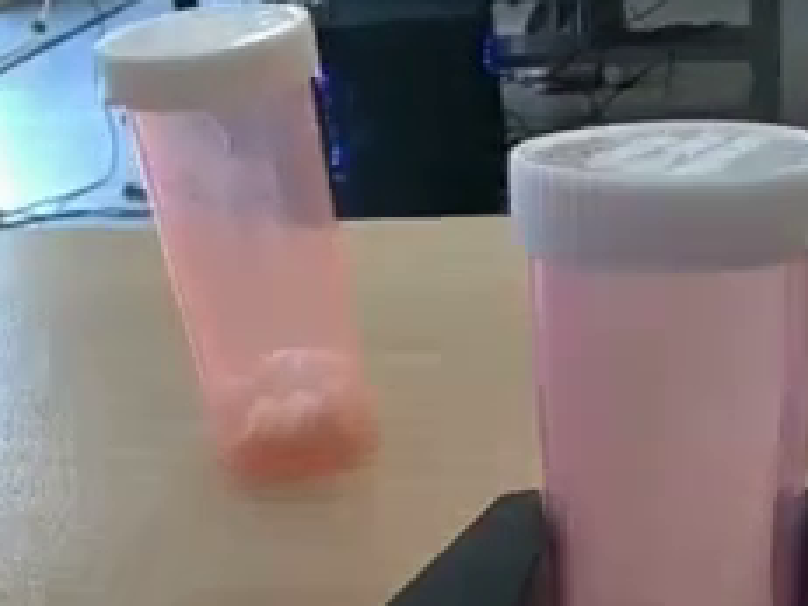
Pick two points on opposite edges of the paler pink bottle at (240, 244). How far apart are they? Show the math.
Physical size ≈ 2.3 cm
Edges: (167, 257), (336, 228)
Size in pixels = sqrt((336 - 167)^2 + (257 - 228)^2) = 171 px
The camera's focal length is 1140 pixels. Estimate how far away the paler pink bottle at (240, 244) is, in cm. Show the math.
Depth = focal length * physical size / size in pixels = 1140 * 2.3 / 171 = 15.3 cm
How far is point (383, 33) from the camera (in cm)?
262.5
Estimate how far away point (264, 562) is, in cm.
15.0
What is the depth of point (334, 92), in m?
2.676
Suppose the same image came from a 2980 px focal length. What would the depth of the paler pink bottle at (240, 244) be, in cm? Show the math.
Depth = focal length * physical size / size in pixels = 2980 * 2.3 / 171 = 40.1 cm
